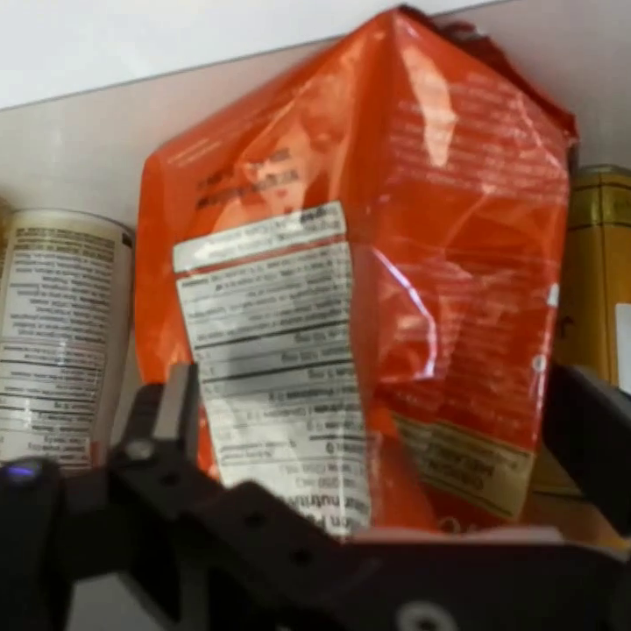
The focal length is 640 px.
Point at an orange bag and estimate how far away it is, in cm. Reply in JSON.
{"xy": [354, 207], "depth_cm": 15.0}
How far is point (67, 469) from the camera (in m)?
0.25
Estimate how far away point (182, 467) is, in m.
0.11
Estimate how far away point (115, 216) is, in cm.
27.0
